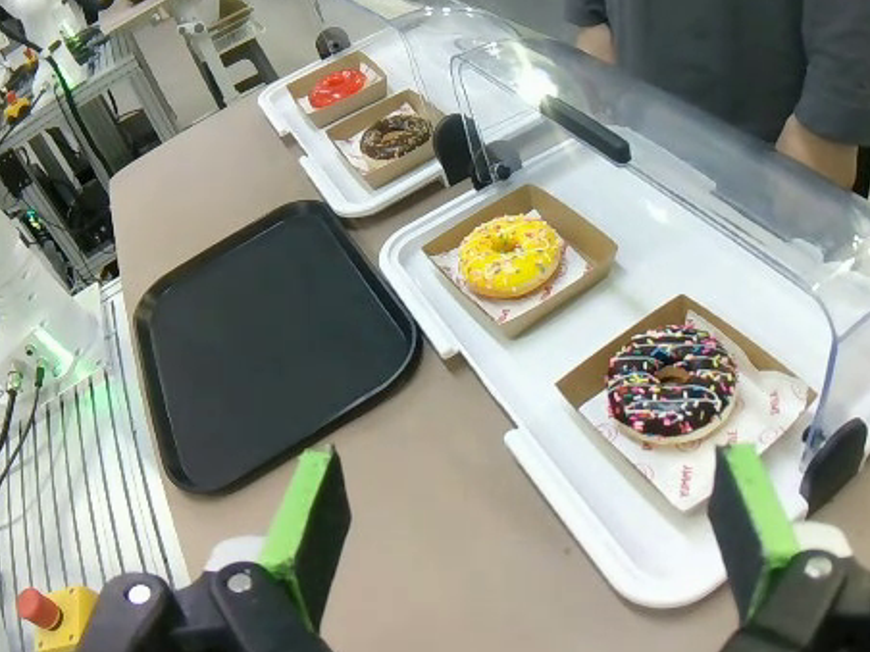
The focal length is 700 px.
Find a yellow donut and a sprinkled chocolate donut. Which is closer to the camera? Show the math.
Yellow donut: at (511, 252), depth ≈ 60.4 cm
Sprinkled chocolate donut: at (674, 376), depth ≈ 45.9 cm
Comparison: 45.9 < 60.4
Closer to the camera: sprinkled chocolate donut
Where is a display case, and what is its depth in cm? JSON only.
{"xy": [828, 262], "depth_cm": 32.5}
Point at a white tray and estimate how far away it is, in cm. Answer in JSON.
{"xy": [657, 554], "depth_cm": 40.0}
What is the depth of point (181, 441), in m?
0.576
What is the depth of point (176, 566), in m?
0.629
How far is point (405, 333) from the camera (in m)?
0.607
